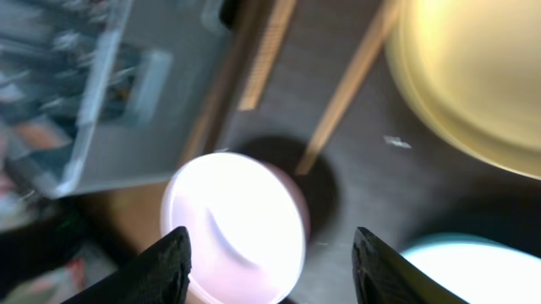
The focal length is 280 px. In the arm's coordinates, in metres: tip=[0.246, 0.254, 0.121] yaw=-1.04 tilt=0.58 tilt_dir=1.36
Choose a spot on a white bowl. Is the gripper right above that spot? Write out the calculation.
White bowl: pixel (233, 198)
Going straight down, the gripper lands at: (340, 190)
Error right in the picture ≈ -0.096 m
Error up in the picture ≈ -0.016 m
Picture right, in the arm's axes = (cos(yaw), sin(yaw)) = (cos(-1.04), sin(-1.04)) = (0.506, -0.862)
Picture up, in the arm's axes = (-sin(yaw), cos(yaw)) = (0.862, 0.506)
Move = error right × picture right + error up × picture up = -0.096 × (0.506, -0.862) + (-0.016) × (0.862, 0.506) = (-0.062, 0.075) m
New position = tip + move = (0.246, 0.254) + (-0.062, 0.075) = (0.184, 0.329) m
Distance to move = √((-0.062)² + 0.075²) = 0.097 m
Lined up (within 0.02 m)? 0.097 ≥ 0.02, so no
